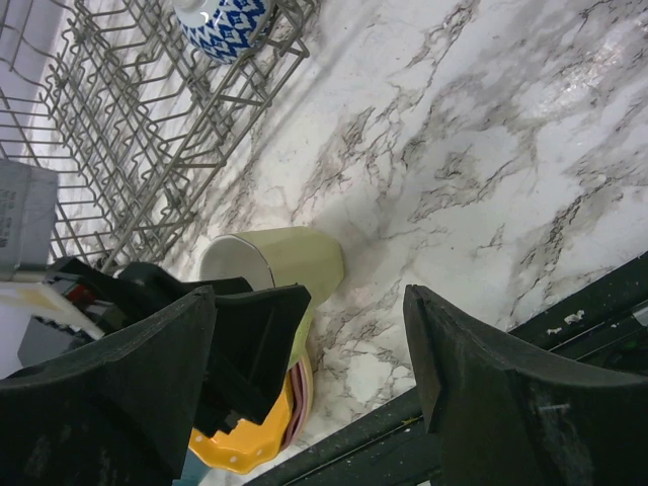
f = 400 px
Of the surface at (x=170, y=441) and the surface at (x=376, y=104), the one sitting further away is the surface at (x=376, y=104).
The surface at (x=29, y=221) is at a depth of 14 centimeters.
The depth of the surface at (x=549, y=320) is 28 centimeters.
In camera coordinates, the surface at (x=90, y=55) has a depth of 55 centimeters.
